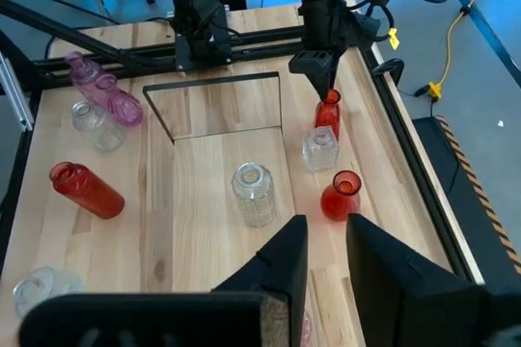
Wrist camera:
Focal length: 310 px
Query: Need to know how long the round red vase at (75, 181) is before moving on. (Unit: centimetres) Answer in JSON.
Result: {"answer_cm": 13}
